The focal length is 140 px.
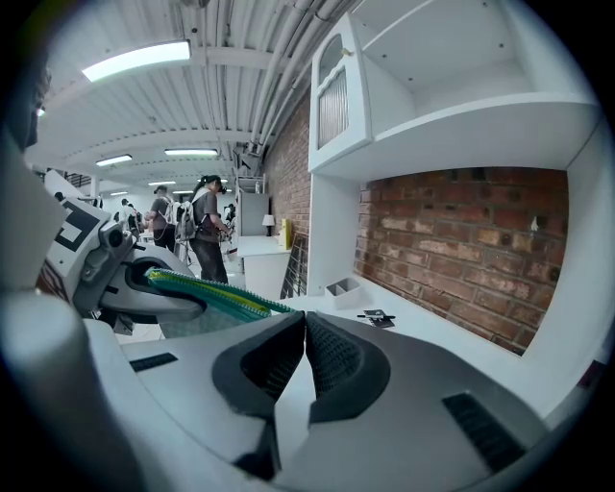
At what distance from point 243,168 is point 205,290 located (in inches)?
166.22

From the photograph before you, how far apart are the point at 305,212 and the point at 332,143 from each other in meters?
0.962

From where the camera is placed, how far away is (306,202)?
1296mm

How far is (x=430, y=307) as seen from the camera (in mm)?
396

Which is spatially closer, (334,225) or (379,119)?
(379,119)

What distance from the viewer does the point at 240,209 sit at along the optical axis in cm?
240.1

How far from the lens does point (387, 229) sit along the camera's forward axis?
0.569 meters

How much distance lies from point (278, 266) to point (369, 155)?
1296mm

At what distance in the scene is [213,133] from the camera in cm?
227.0

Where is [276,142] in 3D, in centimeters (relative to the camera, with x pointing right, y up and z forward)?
(-55.1, 181.8, 228.3)

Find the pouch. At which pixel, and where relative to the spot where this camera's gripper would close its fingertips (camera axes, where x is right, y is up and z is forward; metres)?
[216,294], offset (-0.077, 0.006, 0.012)

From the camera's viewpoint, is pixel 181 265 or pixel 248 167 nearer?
pixel 181 265

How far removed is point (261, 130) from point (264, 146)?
1.270 feet

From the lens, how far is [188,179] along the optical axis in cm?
337.2

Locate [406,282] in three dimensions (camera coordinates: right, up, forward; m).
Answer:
(0.389, -0.150, 0.491)

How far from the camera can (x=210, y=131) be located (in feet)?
7.303

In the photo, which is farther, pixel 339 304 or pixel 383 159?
pixel 339 304

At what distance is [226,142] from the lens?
279.3 cm
